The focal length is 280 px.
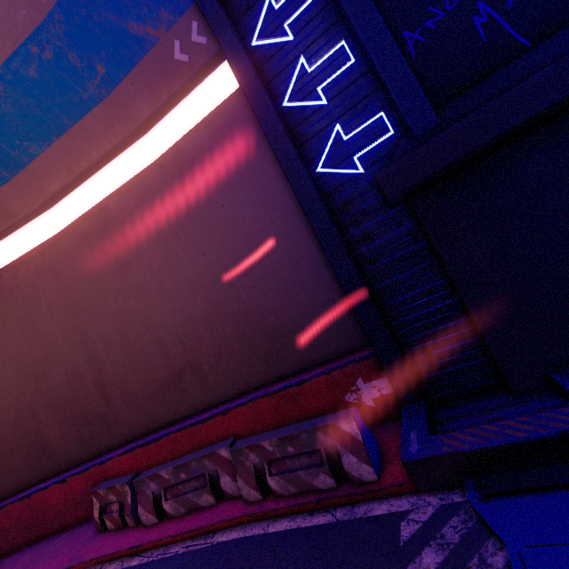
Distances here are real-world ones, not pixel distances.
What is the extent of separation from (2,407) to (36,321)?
2.93 metres

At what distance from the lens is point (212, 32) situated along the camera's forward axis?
220 inches

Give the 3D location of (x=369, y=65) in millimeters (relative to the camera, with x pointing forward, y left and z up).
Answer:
(4832, -1442, 3722)

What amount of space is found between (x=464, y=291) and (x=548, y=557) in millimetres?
2990

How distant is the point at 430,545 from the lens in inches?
117

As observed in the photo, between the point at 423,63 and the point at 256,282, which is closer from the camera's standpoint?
the point at 423,63

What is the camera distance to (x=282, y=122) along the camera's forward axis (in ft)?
17.4

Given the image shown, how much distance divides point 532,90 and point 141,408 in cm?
1009

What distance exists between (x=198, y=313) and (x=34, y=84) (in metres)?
6.53

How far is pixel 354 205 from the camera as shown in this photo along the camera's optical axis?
17.0ft

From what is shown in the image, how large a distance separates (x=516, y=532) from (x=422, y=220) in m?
3.76

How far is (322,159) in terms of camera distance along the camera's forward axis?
529cm

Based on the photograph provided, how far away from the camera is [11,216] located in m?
8.12

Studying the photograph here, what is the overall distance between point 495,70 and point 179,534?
916cm

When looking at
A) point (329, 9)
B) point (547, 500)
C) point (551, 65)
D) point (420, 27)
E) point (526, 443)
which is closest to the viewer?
point (547, 500)

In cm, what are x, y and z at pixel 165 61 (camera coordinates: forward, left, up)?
(636, 265, 498)

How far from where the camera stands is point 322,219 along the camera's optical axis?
17.1 feet

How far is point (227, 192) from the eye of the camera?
671 centimetres

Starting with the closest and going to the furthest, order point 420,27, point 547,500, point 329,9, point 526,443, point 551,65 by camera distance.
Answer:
point 547,500, point 526,443, point 551,65, point 420,27, point 329,9

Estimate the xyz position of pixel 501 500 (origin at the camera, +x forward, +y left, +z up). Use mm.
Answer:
(2938, -2244, -2235)

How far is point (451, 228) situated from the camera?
14.2ft

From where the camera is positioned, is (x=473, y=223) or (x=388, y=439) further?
(x=388, y=439)

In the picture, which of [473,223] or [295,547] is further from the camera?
[473,223]
